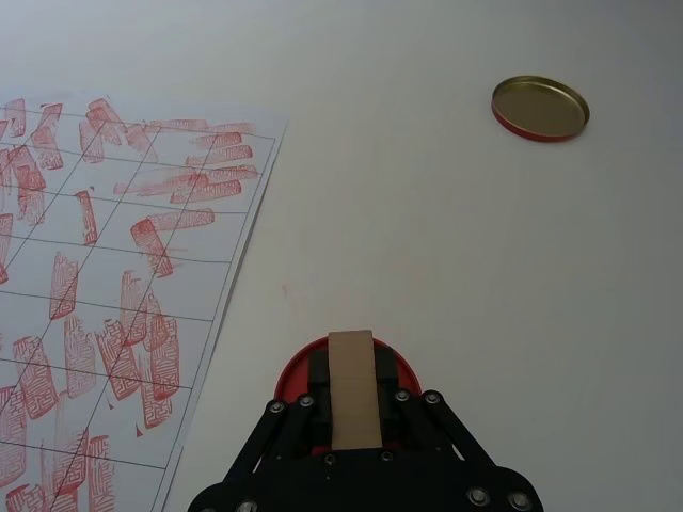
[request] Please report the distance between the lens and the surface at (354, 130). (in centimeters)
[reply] It's roughly 27.7cm from the lens.
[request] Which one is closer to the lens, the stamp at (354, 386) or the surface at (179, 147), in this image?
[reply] The stamp at (354, 386) is nearer.
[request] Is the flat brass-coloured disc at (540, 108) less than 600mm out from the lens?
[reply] yes
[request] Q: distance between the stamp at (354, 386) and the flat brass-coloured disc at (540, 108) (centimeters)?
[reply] Roughly 24.0cm in a straight line.
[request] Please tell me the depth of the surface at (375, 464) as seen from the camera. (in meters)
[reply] 0.115m, roughly.
